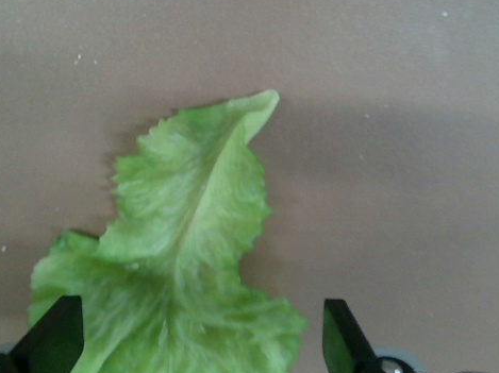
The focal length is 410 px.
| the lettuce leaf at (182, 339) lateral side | Left. |
